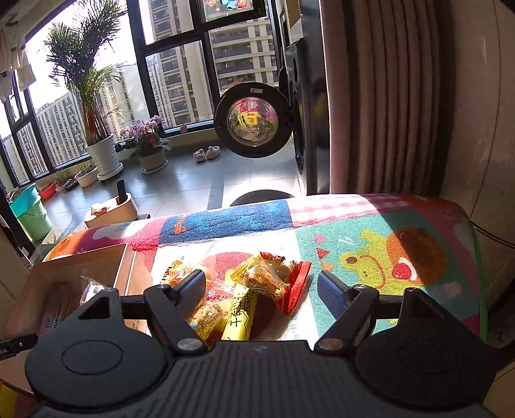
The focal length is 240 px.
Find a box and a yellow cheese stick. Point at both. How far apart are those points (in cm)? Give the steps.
Box: pixel (129, 280), depth: about 22.5 cm
Yellow cheese stick: pixel (240, 318), depth: about 20.9 cm
Offset across the image: about 12.5 cm
Depth offset = 22.5 - 20.9 = 1.6 cm
Distance = sqrt(offset across the image^2 + depth offset^2) = sqrt(12.5^2 + 1.6^2) = 12.6 cm
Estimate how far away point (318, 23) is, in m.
0.461
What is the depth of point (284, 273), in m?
0.251
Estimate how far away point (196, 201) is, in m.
1.523
